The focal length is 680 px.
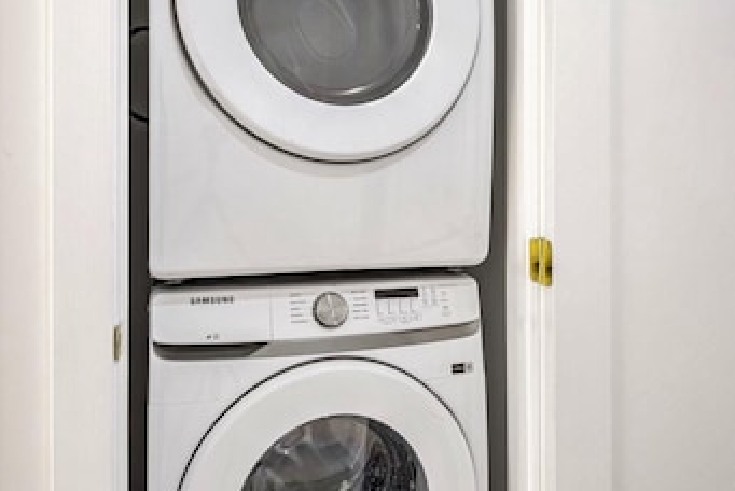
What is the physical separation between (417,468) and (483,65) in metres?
0.80

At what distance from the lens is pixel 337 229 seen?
1.28m

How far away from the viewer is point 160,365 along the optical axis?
47.2 inches

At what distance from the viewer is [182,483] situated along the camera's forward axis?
1207 mm

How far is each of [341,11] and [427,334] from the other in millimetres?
653

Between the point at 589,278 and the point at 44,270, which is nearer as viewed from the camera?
the point at 44,270

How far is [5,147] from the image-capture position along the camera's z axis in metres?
1.01

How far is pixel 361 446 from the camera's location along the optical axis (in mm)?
1347

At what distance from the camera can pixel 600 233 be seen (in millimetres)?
1274

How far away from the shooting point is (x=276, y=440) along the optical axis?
1242mm

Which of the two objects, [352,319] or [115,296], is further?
[352,319]

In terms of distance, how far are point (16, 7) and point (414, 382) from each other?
936 mm

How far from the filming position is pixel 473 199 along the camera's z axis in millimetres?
1355

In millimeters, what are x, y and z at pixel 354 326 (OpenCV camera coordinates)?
(-25, 150, 1299)

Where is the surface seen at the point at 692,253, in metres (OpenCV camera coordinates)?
(0.63, 0.01, 1.34)

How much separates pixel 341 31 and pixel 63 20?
507 mm

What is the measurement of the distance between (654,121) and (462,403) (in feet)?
2.17

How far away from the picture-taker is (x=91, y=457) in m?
1.05

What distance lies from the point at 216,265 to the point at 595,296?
2.30 ft

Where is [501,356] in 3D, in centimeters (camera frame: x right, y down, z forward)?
(33, 27, 170)

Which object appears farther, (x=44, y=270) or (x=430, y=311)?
(x=430, y=311)
